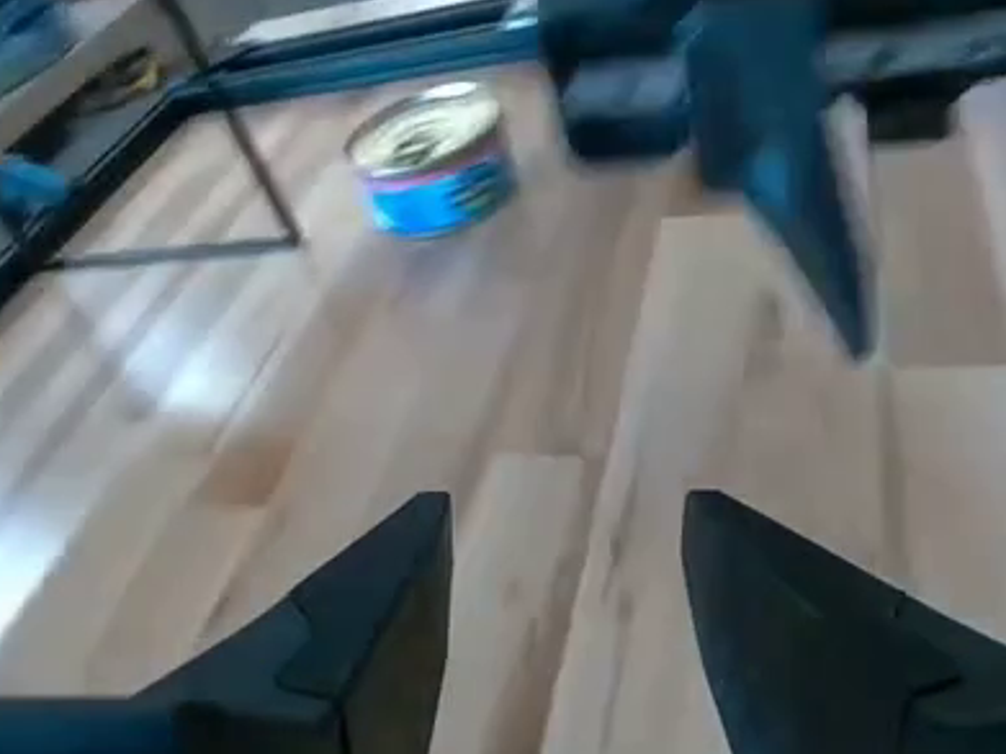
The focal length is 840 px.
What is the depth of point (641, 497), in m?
0.278
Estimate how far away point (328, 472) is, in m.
0.332
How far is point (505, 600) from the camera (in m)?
0.265
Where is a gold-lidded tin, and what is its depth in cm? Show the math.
Position in the image: (430, 147)
Endpoints: (368, 190), (503, 134)
Apparent span = √((503 - 368)² + (190 - 134)²) = 146 px
Physical span ≈ 7.4 cm
Depth = focal length · physical span / apparent span = 840 · 7.4 / 146 = 42.6 cm
